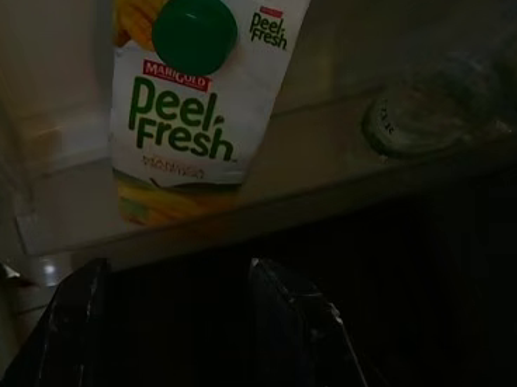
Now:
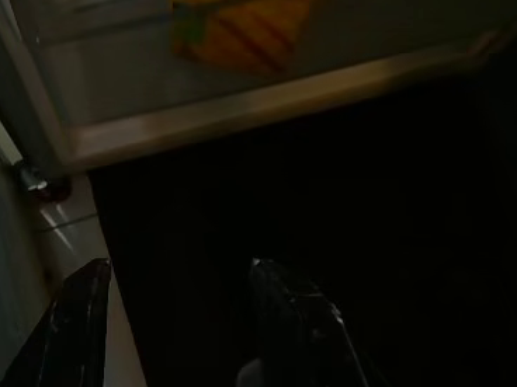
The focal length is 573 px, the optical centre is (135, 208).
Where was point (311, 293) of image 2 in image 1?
on the gripper
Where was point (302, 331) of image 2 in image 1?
on the gripper
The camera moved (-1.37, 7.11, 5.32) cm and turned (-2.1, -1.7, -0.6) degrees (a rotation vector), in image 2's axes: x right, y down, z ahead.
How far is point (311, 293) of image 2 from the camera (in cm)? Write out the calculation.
In image 1: it moves with the camera, so can't triangulate
Depth ≈ 8.9 cm
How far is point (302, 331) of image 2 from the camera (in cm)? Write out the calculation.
In image 1: it moves with the camera, so can't triangulate
Depth ≈ 8.0 cm
